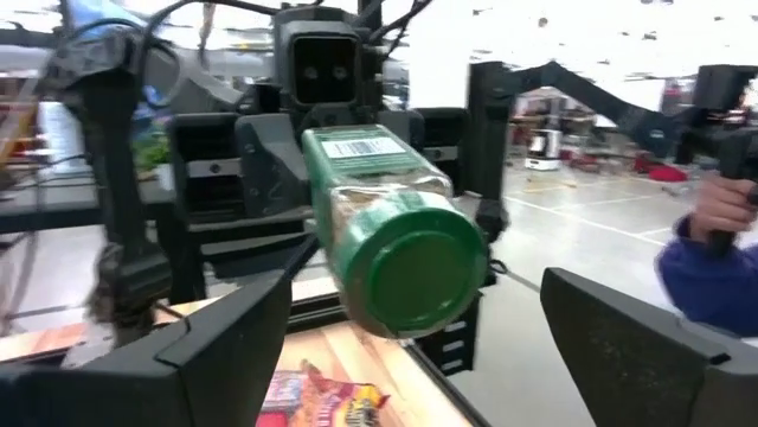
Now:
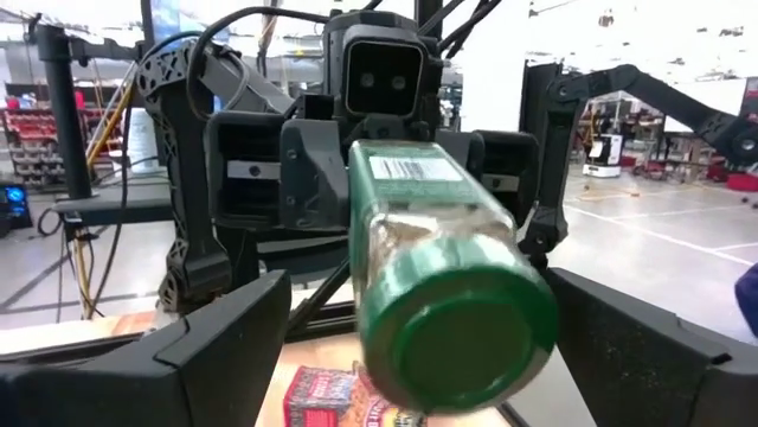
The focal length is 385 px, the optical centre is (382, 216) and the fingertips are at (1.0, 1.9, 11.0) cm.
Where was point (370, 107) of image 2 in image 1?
[316, 97]
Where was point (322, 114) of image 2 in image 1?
[272, 106]
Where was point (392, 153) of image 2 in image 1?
[341, 137]
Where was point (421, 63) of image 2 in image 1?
[356, 52]
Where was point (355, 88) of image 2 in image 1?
[301, 81]
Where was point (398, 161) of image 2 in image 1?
[347, 143]
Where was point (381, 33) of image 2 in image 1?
[318, 28]
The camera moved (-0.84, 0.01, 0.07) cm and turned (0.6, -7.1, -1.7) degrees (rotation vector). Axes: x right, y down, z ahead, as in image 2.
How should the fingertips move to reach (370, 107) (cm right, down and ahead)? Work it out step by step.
In image 1: (316, 97)
Lens distortion: small
Without the rotation = (316, 97) rotated by (-0.6, 7.1, 1.7) degrees = (368, 102)
Parallax in y = 102 − 107 = -5 px, too small to triangulate
Depth by eye ≈ 22.9 cm
Right of the camera = (x − centre x) × depth ÷ focal length = (370 − 382) × 22.9 ÷ 385 = -0.7 cm
Down from the camera = (y − centre y) × depth ÷ focal length = (107 − 216) × 22.9 ÷ 385 = -6.5 cm
Offset = (right, down, depth) − fingertips = (-0.7, -6.5, 22.9) − (1.0, 1.9, 11.0) = (-1.7, -8.4, 11.9) cm
Would the fingertips close on that exact spot? no
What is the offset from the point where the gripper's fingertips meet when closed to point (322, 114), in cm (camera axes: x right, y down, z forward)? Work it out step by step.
In image 1: (272, 106)
Lens distortion: too large to triangulate
Depth by eye ≈ 28.7 cm
Right of the camera = (x − centre x) × depth ÷ focal length = (322 − 382) × 28.7 ÷ 385 = -4.5 cm
Down from the camera = (y − centre y) × depth ÷ focal length = (114 − 216) × 28.7 ÷ 385 = -7.6 cm
Offset = (right, down, depth) − fingertips = (-4.5, -7.6, 28.7) − (1.0, 1.9, 11.0) = (-5.5, -9.5, 17.7) cm
Would the fingertips close on that exact spot? no
